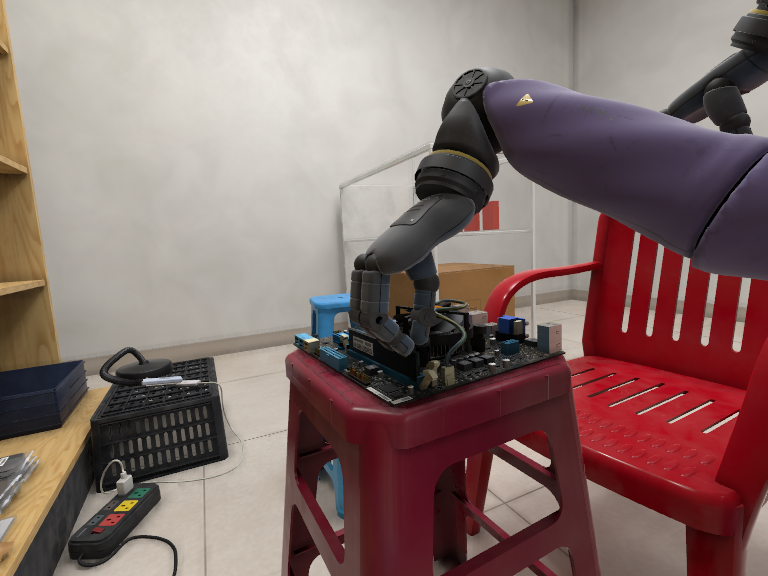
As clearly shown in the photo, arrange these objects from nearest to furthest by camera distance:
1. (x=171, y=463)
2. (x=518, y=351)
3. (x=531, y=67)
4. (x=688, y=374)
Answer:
1. (x=518, y=351)
2. (x=688, y=374)
3. (x=171, y=463)
4. (x=531, y=67)

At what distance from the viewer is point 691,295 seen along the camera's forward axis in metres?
0.746

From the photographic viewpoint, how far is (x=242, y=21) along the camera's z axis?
2072 mm

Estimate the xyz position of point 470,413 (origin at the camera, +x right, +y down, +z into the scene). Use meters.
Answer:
(0.072, 0.105, 0.324)

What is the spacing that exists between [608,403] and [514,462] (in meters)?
0.234

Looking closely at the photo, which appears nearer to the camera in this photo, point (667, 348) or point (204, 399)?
point (667, 348)

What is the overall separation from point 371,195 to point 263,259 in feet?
2.435

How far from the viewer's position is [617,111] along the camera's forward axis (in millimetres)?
241

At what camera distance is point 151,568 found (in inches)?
28.58

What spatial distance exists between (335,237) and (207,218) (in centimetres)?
72.3

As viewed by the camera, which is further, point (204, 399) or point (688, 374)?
point (204, 399)

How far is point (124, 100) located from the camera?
1883 mm

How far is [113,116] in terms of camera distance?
6.136 ft

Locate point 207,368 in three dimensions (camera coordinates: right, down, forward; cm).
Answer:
(-60.8, 27.8, 133.7)

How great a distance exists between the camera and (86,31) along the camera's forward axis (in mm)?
1799

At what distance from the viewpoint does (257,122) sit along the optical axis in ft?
7.046

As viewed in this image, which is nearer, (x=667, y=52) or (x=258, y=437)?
(x=258, y=437)

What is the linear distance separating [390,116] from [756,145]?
98.87 inches

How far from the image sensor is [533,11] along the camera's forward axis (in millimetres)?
2897

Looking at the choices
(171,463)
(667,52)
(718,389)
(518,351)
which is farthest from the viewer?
(667,52)

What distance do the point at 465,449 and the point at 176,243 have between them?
2.088 metres

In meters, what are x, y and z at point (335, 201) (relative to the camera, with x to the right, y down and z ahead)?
(-0.297, -0.530, 2.376)

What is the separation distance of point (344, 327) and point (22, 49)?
6.620ft
